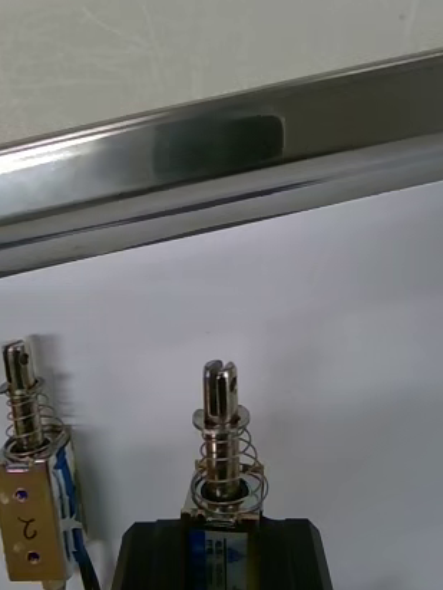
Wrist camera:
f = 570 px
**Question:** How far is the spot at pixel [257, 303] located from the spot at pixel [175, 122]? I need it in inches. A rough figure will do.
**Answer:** Estimated: 2 inches.

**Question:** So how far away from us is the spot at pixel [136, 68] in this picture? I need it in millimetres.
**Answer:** I'd estimate 115 millimetres.

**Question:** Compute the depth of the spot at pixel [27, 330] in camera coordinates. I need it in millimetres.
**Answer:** Close to 125 millimetres.

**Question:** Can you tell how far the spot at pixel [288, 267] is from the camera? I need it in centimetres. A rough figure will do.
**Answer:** Maybe 12 centimetres.

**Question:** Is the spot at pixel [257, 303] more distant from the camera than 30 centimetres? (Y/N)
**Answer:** N

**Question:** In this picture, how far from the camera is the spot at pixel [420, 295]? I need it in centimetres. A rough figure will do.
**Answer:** The depth is 13 centimetres.

